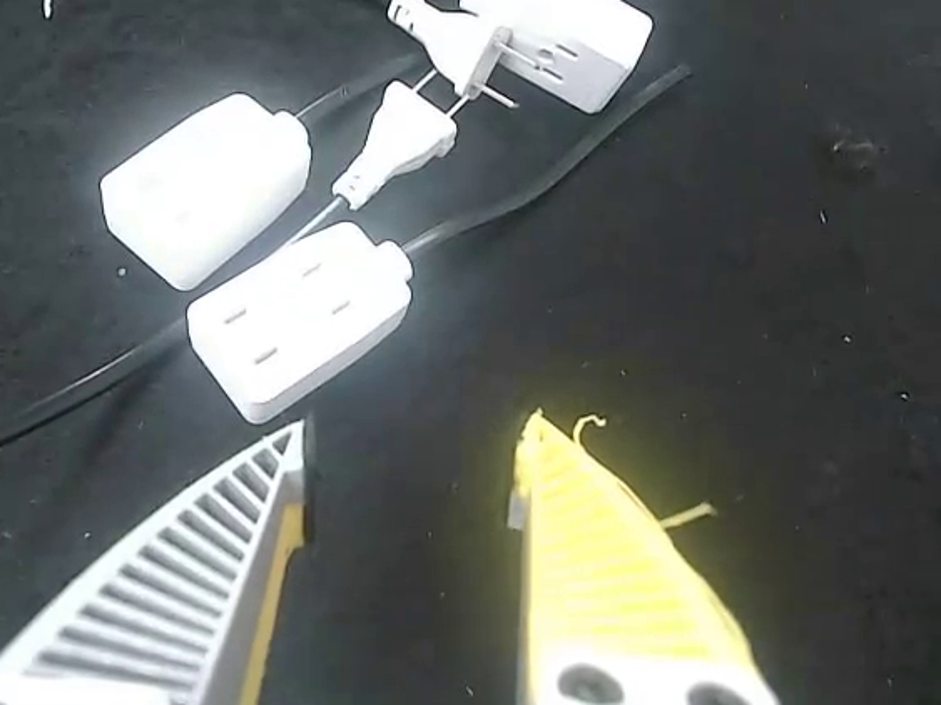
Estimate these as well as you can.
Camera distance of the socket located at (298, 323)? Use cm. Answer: 18 cm, roughly.
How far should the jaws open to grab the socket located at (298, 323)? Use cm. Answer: Somewhere near 3 cm.
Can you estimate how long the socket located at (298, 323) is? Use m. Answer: 0.06 m, roughly.
